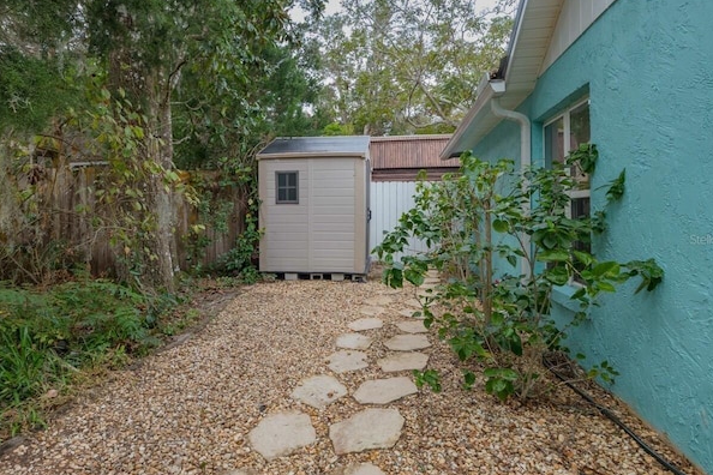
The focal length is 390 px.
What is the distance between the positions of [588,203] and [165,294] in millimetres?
4051

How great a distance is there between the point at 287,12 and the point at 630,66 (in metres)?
4.96

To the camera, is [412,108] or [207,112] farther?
[412,108]

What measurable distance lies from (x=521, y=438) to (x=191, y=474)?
150cm

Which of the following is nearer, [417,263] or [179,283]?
[417,263]

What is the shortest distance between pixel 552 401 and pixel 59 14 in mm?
3472

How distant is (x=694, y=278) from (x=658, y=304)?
0.27 m

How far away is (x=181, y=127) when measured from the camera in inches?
252

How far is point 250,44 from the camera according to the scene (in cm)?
504

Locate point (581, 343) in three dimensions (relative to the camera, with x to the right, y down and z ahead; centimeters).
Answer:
(152, 72, 263)

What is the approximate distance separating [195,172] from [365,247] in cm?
295

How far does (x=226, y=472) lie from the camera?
1718mm

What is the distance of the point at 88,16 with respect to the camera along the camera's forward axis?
2.37 m

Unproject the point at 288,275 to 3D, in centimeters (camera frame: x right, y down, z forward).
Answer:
(-109, 61, 634)

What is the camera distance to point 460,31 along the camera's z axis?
11.5m

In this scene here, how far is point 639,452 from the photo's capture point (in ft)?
5.67

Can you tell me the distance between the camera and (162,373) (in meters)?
2.74

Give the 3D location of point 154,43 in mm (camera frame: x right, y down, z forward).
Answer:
(-1388, -1332, 2734)

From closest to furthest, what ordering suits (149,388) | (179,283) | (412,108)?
1. (149,388)
2. (179,283)
3. (412,108)

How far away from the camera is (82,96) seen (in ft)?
8.33

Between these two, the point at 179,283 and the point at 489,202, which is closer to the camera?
the point at 489,202

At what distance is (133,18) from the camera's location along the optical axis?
2.47 meters

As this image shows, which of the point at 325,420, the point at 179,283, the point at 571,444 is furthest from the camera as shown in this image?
the point at 179,283
